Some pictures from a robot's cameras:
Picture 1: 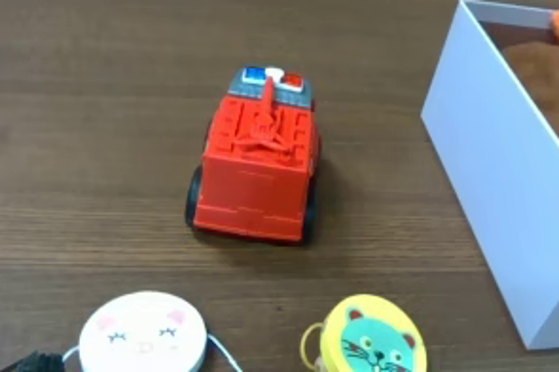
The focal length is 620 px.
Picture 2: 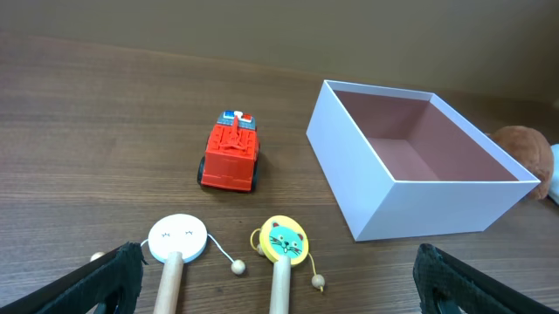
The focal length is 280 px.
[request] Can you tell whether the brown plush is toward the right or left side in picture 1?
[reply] right
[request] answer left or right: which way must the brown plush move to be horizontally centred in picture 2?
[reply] left
